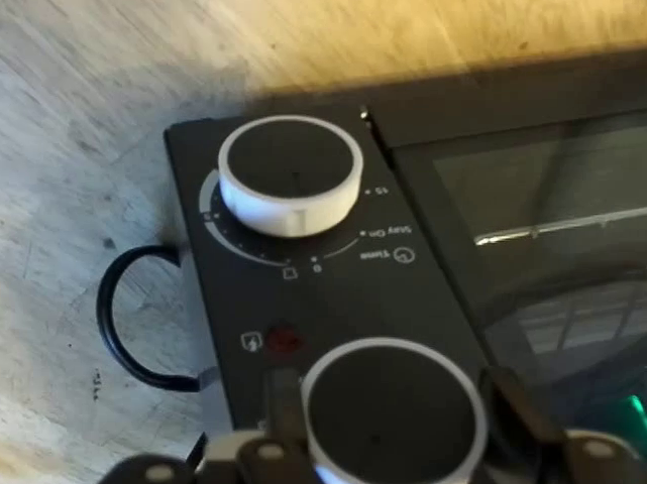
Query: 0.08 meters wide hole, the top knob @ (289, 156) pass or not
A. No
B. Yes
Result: B
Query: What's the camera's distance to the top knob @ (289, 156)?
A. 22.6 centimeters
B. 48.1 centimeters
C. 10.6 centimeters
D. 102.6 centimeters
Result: A
